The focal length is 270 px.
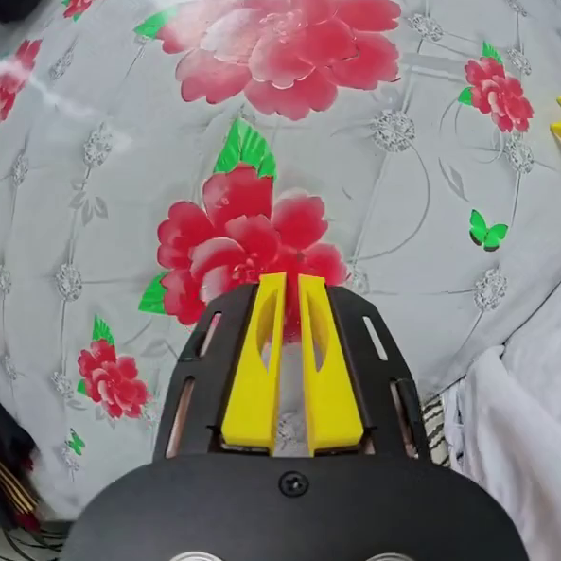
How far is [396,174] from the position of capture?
0.528ft

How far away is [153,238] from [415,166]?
7.55 inches

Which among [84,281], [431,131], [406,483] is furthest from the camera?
[84,281]

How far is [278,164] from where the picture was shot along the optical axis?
0.543ft

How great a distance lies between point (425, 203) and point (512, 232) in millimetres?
81

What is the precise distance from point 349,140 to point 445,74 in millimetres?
108

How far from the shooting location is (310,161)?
0.164 m

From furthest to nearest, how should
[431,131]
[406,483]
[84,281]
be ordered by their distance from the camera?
1. [84,281]
2. [431,131]
3. [406,483]

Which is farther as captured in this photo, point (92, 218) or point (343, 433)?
point (92, 218)

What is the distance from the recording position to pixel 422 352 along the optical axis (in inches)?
6.85

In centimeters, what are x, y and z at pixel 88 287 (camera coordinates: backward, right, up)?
(-18.8, -15.9, -0.6)

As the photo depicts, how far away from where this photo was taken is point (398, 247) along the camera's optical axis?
16.7cm

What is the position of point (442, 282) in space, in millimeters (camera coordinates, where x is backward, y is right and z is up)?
(-166, 114, -1)

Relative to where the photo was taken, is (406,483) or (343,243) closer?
(406,483)

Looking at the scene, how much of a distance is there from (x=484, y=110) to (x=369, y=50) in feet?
0.342

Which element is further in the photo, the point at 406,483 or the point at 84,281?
the point at 84,281

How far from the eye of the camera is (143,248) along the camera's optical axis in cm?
18.0

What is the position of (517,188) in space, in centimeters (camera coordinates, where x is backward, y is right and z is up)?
(-15.1, 18.7, 7.4)

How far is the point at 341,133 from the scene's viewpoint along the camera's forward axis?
0.524 ft

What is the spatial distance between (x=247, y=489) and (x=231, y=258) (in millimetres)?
147

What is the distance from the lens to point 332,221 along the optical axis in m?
0.169

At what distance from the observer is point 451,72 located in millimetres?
144

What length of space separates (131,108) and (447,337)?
30.0cm
